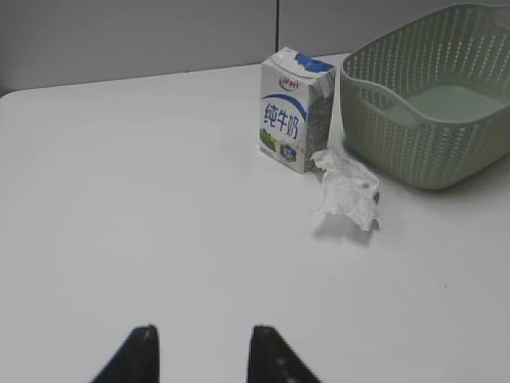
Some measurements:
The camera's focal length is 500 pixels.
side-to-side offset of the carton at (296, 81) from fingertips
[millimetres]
94 millimetres right.

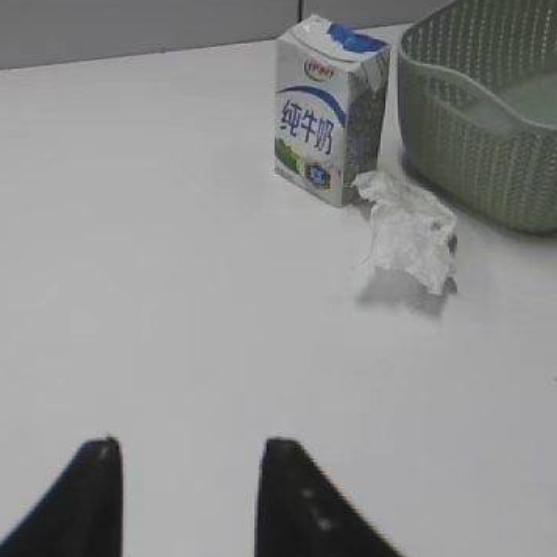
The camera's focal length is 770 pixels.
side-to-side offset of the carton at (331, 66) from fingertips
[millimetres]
94 millimetres right.

